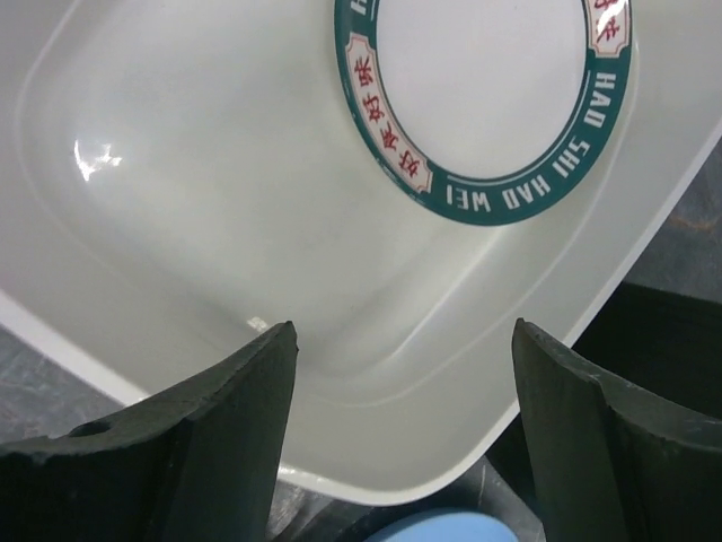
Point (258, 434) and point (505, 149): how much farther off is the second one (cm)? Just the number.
18.8
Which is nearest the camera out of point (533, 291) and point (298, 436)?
point (298, 436)
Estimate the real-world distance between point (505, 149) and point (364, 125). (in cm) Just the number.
10.3
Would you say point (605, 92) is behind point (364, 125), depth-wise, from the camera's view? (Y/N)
Y
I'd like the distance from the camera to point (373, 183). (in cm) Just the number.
27.8
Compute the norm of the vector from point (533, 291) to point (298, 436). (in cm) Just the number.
15.8
